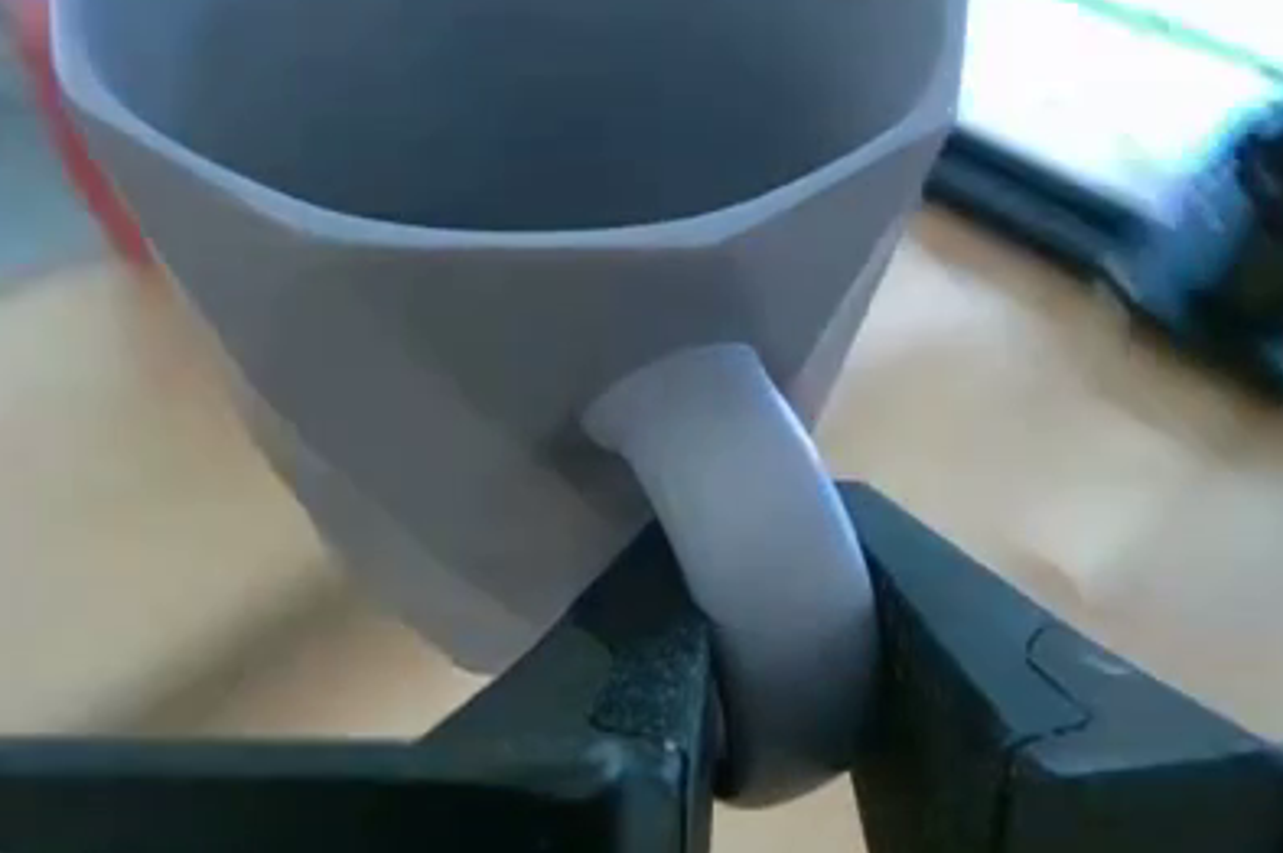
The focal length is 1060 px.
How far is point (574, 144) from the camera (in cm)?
14.4
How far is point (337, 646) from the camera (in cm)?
35.6
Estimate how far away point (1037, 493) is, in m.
0.449
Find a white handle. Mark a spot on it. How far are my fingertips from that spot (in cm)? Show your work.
Where the fingertips would meet: at (768, 525), depth ≈ 11.0 cm
White handle: at (701, 424), depth ≈ 8.1 cm
Ahead = object depth − fingertip depth = 8.1 − 11.0 = -2.9 cm
Right of the fingertips ≈ -0.8 cm
Down from the fingertips ≈ -1.3 cm
Total distance = √(ahead² + right² + down²) = √((-2.9)² + (-0.8)² + (-1.3)²) = 3.3 cm
